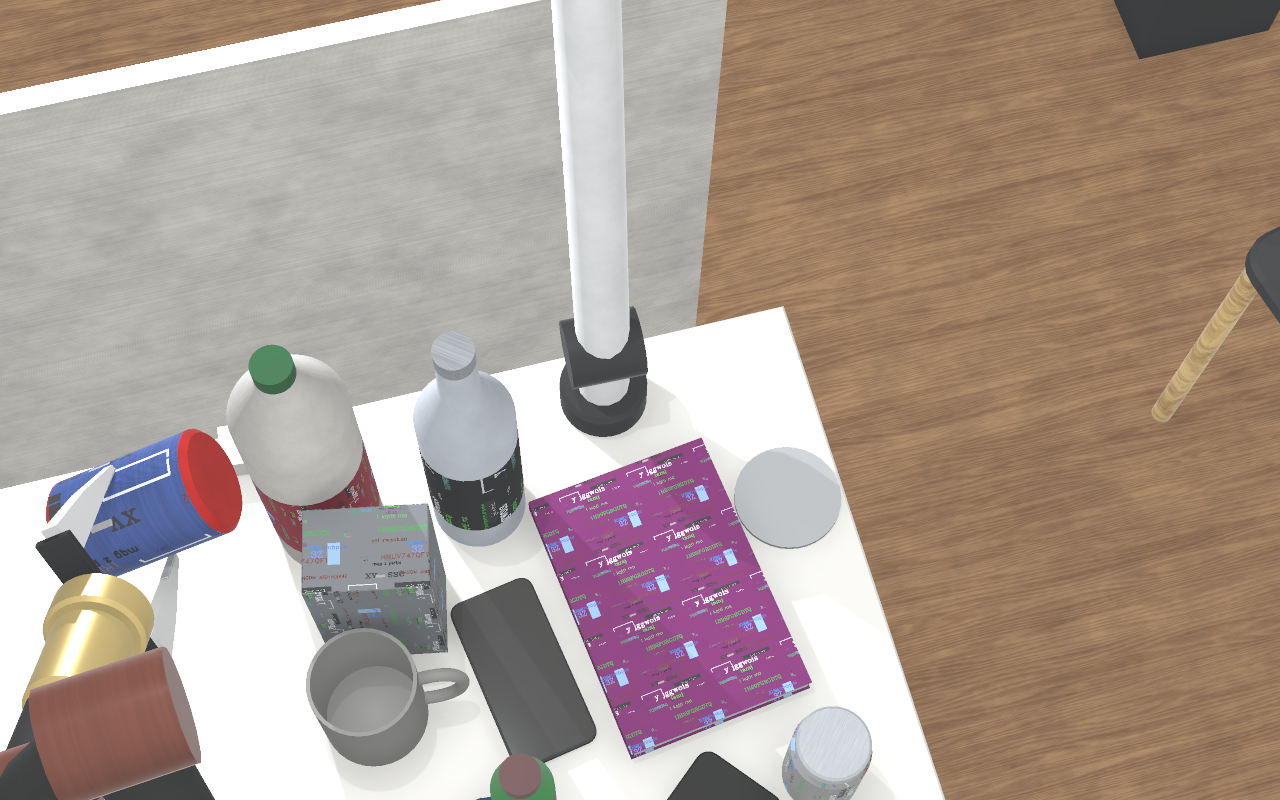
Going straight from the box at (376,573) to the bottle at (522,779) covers 0.2 m.
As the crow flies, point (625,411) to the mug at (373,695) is 0.3 m.
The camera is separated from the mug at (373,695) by 1.5 m.
